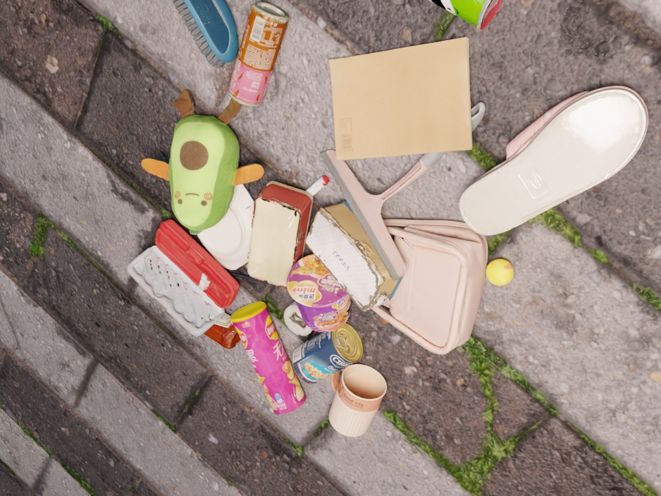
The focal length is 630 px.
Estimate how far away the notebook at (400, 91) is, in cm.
89.6
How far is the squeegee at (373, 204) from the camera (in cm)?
91.8
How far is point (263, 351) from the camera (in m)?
1.17
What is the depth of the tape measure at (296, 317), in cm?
115.0
